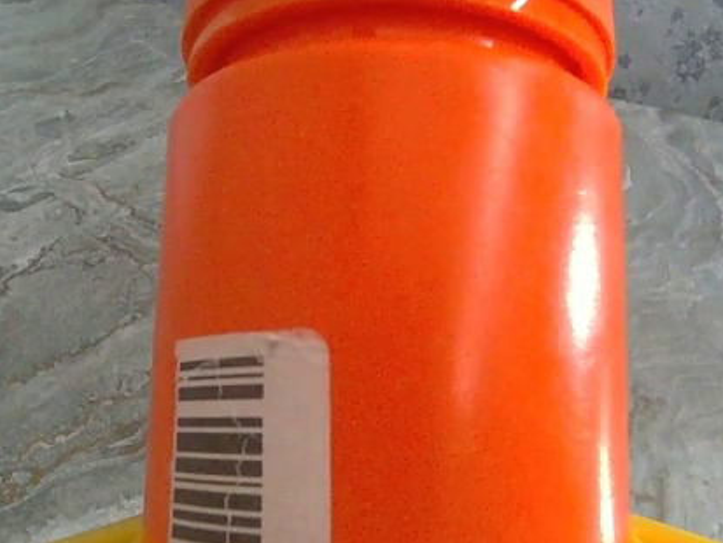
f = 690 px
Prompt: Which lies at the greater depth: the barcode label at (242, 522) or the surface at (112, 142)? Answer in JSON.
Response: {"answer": "surface at (112, 142)"}

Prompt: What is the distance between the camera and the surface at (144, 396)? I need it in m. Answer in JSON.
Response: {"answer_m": 0.244}

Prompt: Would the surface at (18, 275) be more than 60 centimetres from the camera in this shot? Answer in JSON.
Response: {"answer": false}

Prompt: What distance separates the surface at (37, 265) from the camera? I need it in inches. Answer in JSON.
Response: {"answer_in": 11.6}

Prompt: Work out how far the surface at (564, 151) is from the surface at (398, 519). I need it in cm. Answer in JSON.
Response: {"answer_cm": 3.6}

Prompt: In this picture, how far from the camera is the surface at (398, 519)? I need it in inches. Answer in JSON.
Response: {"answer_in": 2.1}

